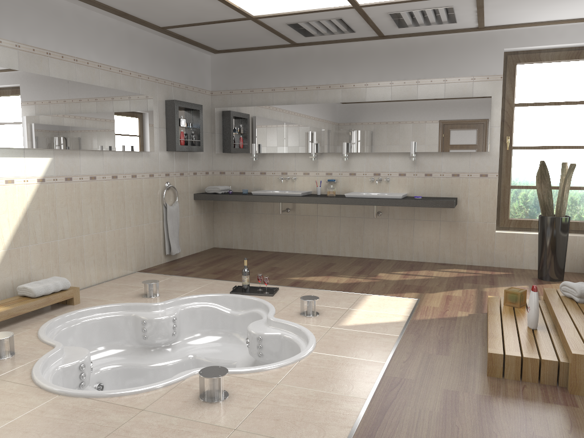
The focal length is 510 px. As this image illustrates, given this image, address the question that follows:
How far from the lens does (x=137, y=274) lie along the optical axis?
17.6 ft

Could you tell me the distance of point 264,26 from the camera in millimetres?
5258

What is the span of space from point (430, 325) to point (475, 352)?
0.53 metres

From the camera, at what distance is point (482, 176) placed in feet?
18.7

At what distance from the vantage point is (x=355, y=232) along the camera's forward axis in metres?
6.31

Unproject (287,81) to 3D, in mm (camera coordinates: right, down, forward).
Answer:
(-62, -1749, 6422)

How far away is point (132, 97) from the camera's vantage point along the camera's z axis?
5200 millimetres

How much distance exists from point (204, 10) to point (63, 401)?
363cm

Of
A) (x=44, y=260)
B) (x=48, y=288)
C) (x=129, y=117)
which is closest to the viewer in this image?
(x=48, y=288)

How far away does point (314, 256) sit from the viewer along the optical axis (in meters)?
6.40

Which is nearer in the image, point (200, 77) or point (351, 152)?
point (351, 152)

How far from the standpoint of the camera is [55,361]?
10.3 feet

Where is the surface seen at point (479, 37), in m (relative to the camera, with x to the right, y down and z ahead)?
(2.07, -2.00, 5.57)

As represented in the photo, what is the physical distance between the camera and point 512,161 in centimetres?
575

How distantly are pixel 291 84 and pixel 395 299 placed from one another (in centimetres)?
325

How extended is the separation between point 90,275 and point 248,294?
5.19ft

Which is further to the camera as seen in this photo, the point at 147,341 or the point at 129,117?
the point at 129,117

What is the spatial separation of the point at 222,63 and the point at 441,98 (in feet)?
9.46

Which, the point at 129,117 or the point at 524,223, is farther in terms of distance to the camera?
the point at 524,223

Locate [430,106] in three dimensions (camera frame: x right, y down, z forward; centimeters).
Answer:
(158, -128, 575)

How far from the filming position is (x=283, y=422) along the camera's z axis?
2338mm

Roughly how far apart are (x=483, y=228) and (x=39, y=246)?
457cm

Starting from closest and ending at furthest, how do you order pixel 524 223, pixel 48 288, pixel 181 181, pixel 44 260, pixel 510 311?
pixel 510 311, pixel 48 288, pixel 44 260, pixel 524 223, pixel 181 181
